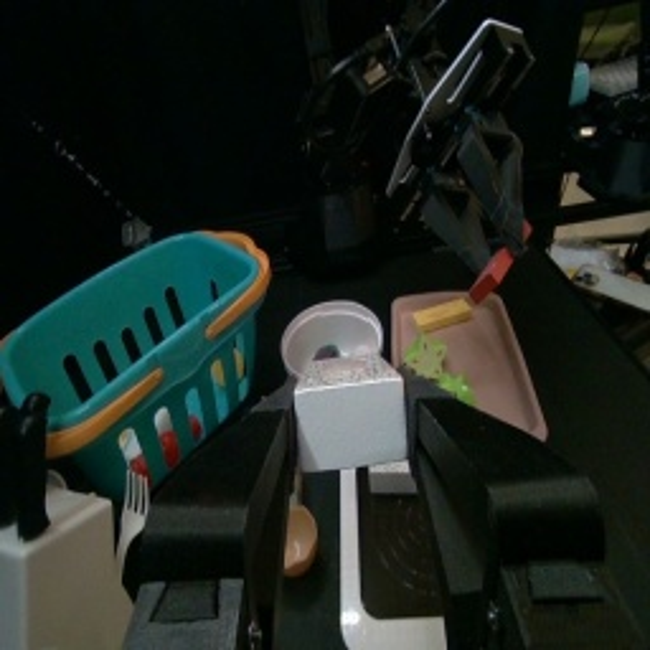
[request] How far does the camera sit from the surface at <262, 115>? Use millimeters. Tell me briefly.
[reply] Along the camera's viewing axis, the surface at <262, 115> is 728 mm out.
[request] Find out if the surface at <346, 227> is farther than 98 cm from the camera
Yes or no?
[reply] no
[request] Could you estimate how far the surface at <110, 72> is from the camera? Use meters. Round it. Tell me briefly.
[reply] The surface at <110, 72> has a depth from the camera of 0.70 m.
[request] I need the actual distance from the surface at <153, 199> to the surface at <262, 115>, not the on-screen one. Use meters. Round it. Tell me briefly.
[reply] Measured point to point, the surface at <153, 199> and the surface at <262, 115> are 0.26 m apart.
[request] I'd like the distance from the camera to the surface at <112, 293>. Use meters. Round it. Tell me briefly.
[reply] Relative to the camera, the surface at <112, 293> sits at a depth of 0.53 m.
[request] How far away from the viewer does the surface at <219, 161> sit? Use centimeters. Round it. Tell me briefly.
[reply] Along the camera's viewing axis, the surface at <219, 161> is 76 cm out.
